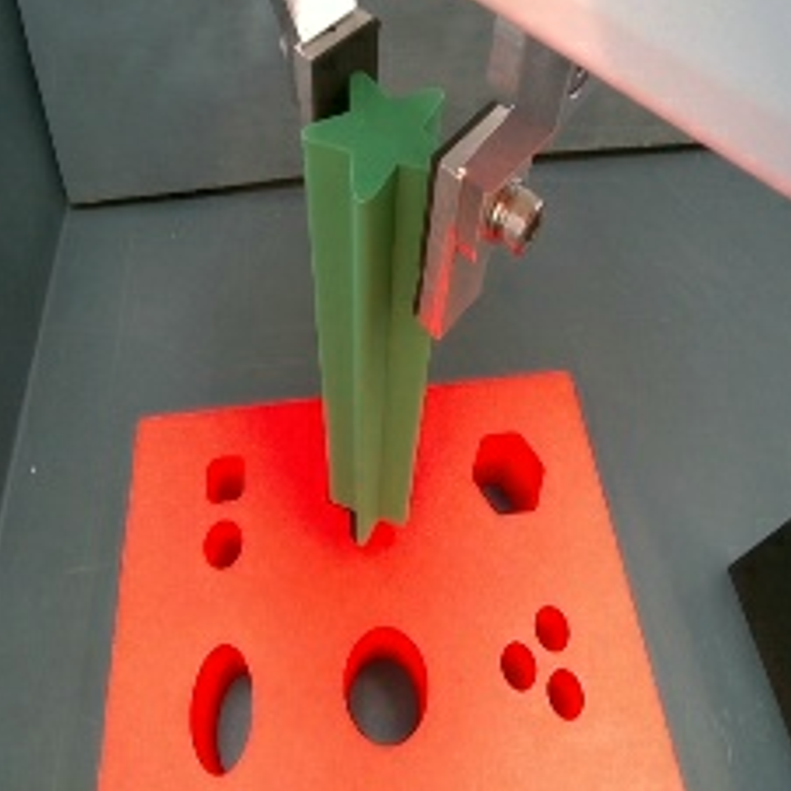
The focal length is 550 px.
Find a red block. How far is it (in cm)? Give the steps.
Location: (512, 617)
Opposite edges: (120, 586), (624, 586)
Size in pixels = 624 - 120 = 504 px
Actual size ~ 22.8 cm
Depth = focal length * actual size / size in pixels = 550 * 22.8 / 504 = 24.9 cm
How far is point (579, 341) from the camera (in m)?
0.36
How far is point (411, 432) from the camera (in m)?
0.18
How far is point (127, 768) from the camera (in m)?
0.22
